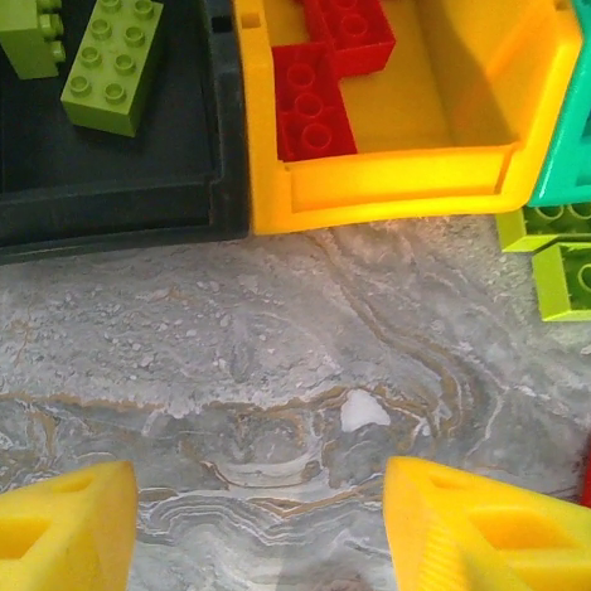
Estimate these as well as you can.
If the photo were mistakenly rotated 180 degrees and then flipped top-to-bottom, which side of centre would the lime green legos be on, right or left? right
Would a leftward sideways sweep of the gripper, in the camera's view, be the direction that could clip the lime green legos? yes
